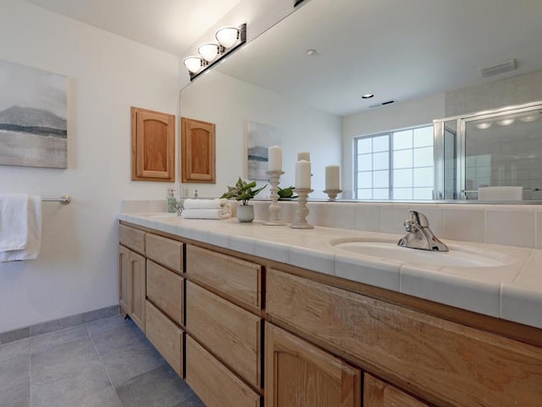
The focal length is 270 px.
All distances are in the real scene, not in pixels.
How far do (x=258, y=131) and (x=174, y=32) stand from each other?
1158 mm

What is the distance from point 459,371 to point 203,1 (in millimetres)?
2199

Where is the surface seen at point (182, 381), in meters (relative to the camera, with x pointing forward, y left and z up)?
(1.37, 0.45, -0.91)

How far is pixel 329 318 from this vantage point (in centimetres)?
62

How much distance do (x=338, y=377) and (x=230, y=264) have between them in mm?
455

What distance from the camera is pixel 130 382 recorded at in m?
1.34

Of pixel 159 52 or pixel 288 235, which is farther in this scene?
pixel 159 52

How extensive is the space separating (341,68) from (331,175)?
0.49 metres

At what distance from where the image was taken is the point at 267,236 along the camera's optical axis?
89 cm

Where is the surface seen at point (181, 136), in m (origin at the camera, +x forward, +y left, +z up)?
(2.37, 0.79, 0.59)

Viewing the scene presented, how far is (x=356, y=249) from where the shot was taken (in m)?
0.91

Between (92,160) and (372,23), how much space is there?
197 cm

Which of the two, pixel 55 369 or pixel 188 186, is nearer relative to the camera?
pixel 55 369

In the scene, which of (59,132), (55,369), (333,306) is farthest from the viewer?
(59,132)

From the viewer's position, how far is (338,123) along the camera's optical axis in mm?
1256

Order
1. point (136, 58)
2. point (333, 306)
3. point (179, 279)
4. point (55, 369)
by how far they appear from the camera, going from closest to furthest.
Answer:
point (333, 306) < point (179, 279) < point (55, 369) < point (136, 58)

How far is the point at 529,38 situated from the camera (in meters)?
0.81

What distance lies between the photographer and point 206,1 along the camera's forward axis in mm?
1771

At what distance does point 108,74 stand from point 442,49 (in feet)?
7.11

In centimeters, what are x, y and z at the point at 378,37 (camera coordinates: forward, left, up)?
(112, -43, 67)

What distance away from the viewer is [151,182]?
2.27 m

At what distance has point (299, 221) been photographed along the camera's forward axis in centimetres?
119
